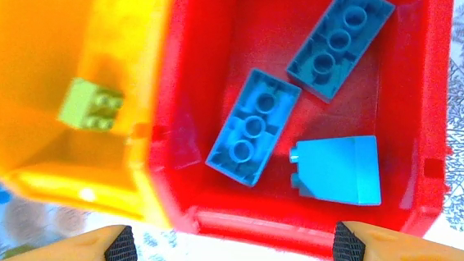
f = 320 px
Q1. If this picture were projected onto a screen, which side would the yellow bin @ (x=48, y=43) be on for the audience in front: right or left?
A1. left

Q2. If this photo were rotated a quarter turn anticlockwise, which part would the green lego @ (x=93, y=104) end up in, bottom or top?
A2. bottom

